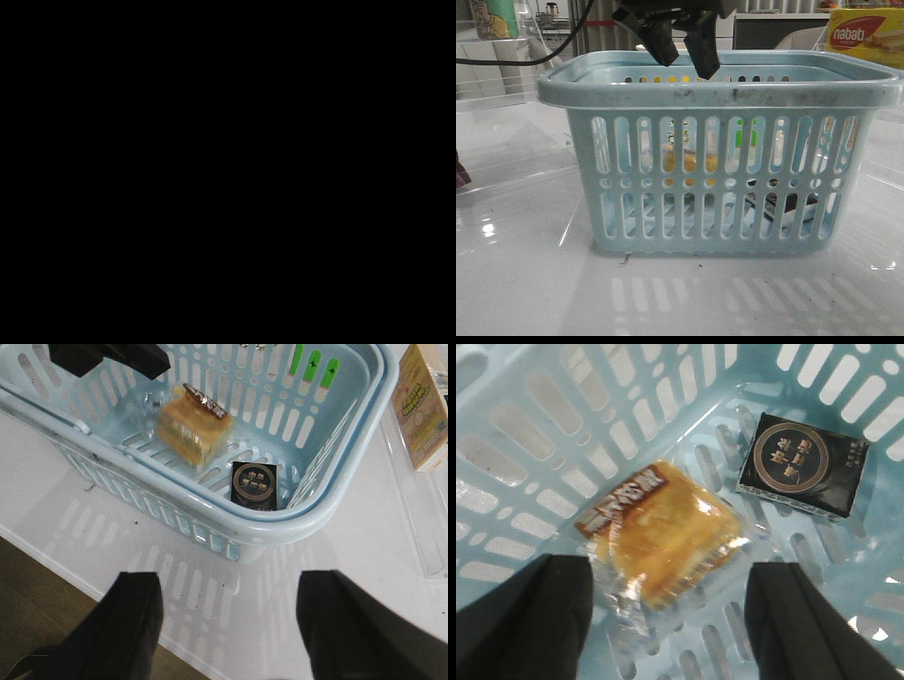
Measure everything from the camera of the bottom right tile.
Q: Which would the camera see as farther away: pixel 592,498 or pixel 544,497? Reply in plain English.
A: That would be pixel 592,498.
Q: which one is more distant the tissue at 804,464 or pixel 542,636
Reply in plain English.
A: The tissue at 804,464 lies farther out.
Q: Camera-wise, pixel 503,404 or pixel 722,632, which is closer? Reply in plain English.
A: Pixel 503,404 is closest.
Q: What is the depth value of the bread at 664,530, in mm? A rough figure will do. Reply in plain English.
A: 255 millimeters, roughly.
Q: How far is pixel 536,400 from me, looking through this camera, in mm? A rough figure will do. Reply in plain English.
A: Looks like 183 millimeters.
